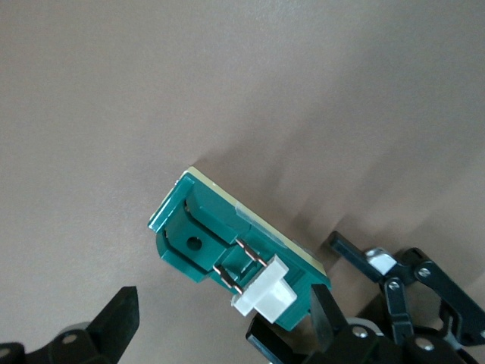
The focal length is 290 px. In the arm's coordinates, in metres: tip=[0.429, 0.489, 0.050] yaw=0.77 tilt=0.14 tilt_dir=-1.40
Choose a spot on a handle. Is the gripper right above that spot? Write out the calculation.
Handle: at (261, 296)
Where the gripper would land: (227, 277)
Error right in the picture ≈ 0.021 m
Error up in the picture ≈ -0.006 m
Picture right, in the arm's axes = (cos(yaw), sin(yaw)) = (cos(0.77), sin(0.77)) = (0.718, 0.696)
Picture up, in the arm's axes = (-sin(yaw), cos(yaw)) = (-0.696, 0.718)
Move = error right * picture right + error up * picture up = 0.021 * (0.718, 0.696) + (-0.006) * (-0.696, 0.718) = (0.019, 0.010) m
Goal = tip + move = (0.429, 0.489) + (0.019, 0.010) = (0.448, 0.499) m
Length of the move = sqrt(0.019^2 + 0.010^2) = 0.021 m
Lined up (within 0.02 m)? 0.021 >= 0.02, so no
